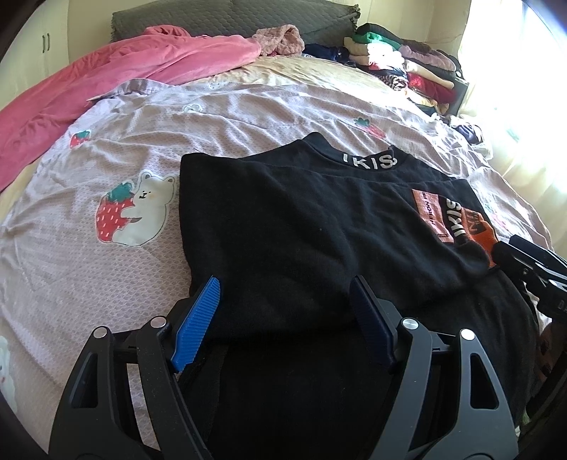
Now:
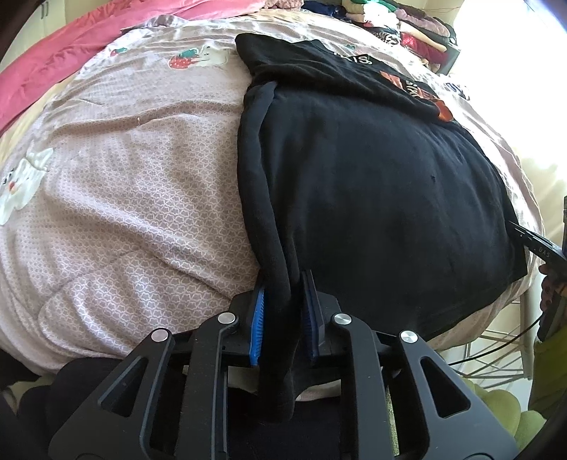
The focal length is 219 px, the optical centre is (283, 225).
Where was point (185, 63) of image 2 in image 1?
[112, 222]
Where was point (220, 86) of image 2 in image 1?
hidden
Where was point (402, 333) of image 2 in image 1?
on the gripper
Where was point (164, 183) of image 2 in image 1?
out of view
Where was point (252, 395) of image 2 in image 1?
out of view
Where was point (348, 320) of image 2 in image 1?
on the gripper
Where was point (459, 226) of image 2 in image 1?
out of view
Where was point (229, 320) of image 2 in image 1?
on the gripper
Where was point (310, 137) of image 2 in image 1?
out of view
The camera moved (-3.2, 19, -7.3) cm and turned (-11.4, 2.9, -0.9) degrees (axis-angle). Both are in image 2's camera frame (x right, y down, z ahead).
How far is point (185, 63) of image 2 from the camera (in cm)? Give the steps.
Match in image 1: (112, 222)
Lens distortion: too large to triangulate
Depth: about 21.6 cm
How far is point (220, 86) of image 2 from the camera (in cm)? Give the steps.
Match in image 1: hidden, so can't triangulate
Depth: about 18.9 cm
